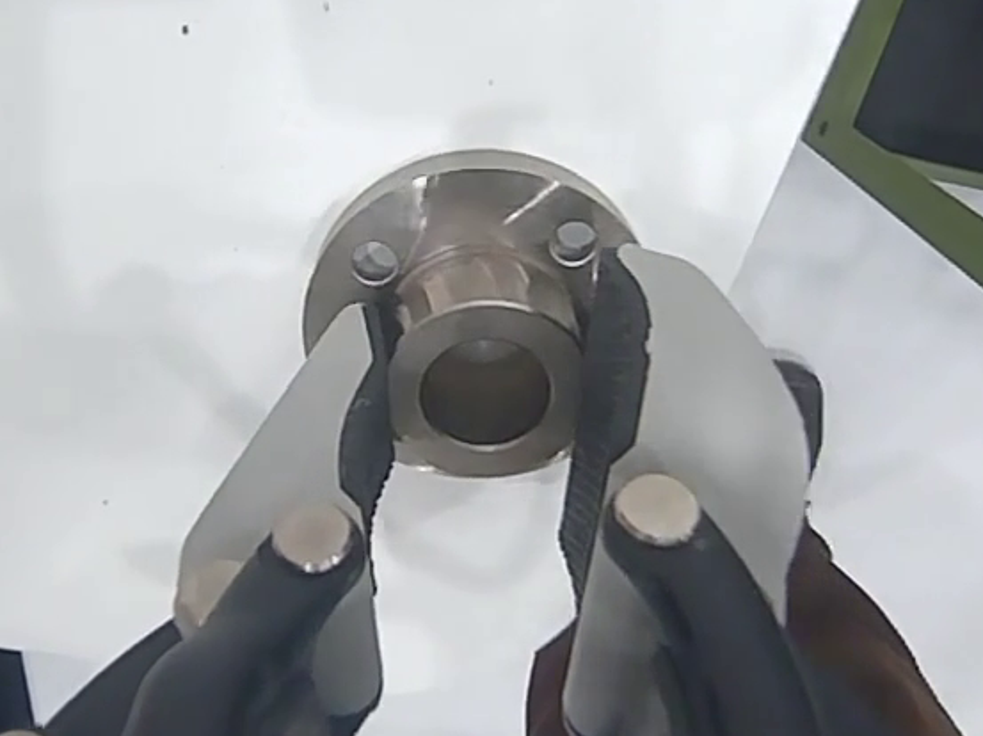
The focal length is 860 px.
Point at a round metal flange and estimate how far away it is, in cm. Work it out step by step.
Position in the image: (498, 239)
Edges: (409, 461), (504, 152)
Apparent size = sqrt((504 - 409)**2 + (461 - 152)**2) = 323 px
True size ~ 4.8 cm
Distance from the camera = focal length * true size / apparent size = 860 * 4.8 / 323 = 12.8 cm
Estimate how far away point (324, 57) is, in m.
0.120
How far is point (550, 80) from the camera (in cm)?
12.2
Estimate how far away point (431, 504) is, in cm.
16.1
